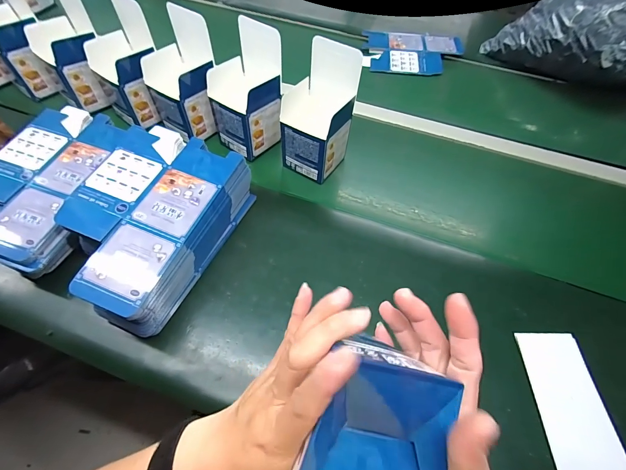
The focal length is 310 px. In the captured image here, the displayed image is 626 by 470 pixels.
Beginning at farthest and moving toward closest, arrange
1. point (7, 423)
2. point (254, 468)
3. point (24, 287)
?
point (7, 423)
point (24, 287)
point (254, 468)

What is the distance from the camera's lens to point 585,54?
1.975 feet

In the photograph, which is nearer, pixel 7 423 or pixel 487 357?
pixel 487 357

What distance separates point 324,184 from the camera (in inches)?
20.45

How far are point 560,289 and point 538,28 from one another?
1.853 feet

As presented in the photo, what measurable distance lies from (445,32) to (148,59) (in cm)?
69.6

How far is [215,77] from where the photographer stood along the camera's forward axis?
479mm

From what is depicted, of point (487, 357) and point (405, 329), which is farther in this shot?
point (487, 357)

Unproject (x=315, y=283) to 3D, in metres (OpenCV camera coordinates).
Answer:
(0.003, 0.066, 0.420)

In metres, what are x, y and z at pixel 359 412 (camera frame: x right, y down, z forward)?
(0.026, 0.100, 0.174)

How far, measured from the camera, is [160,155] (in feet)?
1.341

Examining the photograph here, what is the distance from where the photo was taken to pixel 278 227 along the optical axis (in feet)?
1.572

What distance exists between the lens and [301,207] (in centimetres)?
50.0

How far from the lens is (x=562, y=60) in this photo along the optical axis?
635mm

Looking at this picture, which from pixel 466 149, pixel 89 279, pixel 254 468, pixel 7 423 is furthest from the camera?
pixel 7 423

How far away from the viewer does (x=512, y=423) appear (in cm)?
34.3

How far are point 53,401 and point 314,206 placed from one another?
101.7 centimetres

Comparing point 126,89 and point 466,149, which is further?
point 466,149

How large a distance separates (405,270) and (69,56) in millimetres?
637

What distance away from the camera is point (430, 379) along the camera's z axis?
7.02 inches

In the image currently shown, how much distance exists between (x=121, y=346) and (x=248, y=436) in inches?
10.60

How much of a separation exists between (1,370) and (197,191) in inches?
19.98

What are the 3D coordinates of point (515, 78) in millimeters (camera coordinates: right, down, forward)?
(478, -370, 728)
